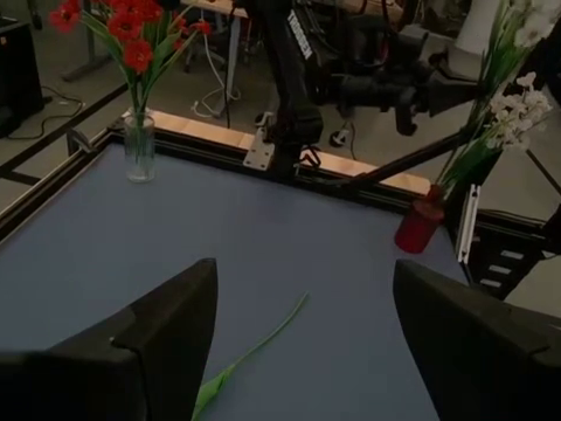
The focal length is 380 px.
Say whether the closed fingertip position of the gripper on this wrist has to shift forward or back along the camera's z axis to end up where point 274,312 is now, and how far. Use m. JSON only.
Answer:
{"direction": "forward", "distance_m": 0.416}

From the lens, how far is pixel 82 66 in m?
3.079

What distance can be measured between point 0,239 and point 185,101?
8.725ft

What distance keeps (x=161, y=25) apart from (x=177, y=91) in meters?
2.776

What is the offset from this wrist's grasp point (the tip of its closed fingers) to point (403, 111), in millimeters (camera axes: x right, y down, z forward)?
(153, -150, 390)

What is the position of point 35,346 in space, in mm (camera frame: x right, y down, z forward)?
(-277, 154, 420)

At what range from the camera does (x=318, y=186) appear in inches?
30.91

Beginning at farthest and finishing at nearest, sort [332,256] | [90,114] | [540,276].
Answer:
[90,114], [540,276], [332,256]

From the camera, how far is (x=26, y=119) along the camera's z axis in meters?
2.321

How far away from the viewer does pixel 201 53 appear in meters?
3.611

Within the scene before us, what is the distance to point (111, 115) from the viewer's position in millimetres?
2581

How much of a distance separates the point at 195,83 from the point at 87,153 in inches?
110.18

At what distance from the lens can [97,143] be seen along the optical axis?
0.747 m

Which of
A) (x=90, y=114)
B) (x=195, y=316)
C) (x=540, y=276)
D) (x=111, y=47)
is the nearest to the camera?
(x=195, y=316)

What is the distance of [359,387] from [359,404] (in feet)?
0.067

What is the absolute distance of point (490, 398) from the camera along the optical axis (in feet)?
0.221

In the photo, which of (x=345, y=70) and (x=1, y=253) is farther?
(x=345, y=70)

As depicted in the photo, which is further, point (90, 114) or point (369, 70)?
point (90, 114)

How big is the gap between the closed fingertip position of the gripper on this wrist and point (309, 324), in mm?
435

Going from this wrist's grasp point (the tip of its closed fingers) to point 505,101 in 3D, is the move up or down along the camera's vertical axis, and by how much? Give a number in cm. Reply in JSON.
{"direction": "up", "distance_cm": 16.9}

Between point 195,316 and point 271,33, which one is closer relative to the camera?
point 195,316

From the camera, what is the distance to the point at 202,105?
298.2 cm

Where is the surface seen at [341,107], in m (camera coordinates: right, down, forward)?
(0.100, -0.168, 0.617)

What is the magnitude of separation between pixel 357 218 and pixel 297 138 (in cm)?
19.4

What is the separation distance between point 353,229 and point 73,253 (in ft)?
1.545

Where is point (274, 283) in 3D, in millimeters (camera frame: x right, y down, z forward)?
(-10, 109, 567)

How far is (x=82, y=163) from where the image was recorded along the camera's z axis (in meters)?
0.696
